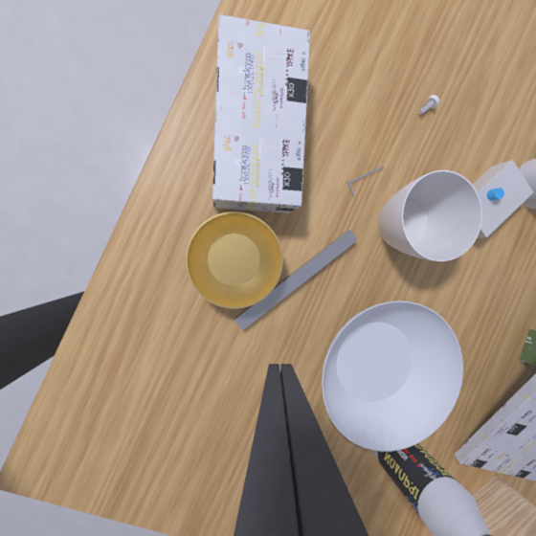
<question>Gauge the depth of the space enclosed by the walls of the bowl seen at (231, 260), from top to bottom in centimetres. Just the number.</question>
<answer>2.9</answer>
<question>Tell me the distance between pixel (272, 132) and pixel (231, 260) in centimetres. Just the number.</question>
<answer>14.0</answer>
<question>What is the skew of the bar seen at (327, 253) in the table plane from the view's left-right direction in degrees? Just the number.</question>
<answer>37</answer>
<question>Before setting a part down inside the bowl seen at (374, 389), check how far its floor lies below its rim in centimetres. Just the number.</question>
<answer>4.4</answer>
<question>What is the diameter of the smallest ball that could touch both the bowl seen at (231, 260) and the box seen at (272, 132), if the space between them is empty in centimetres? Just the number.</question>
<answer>0.8</answer>
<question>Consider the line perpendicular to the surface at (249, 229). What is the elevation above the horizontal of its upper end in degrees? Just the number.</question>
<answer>43</answer>
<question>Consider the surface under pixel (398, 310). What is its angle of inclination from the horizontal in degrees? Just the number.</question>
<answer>50</answer>
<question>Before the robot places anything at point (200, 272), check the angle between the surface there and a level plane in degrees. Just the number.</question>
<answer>49</answer>
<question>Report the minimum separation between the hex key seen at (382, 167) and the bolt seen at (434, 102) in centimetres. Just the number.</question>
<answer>7.9</answer>
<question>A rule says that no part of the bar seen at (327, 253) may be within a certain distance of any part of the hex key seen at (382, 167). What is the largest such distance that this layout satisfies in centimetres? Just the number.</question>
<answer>4.2</answer>
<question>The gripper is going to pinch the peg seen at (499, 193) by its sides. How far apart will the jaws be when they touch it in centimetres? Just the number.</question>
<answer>1.3</answer>
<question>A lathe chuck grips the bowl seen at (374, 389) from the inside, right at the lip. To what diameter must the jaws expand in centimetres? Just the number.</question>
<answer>17.2</answer>
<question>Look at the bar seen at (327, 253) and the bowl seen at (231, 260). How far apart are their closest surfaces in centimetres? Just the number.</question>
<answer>1.6</answer>
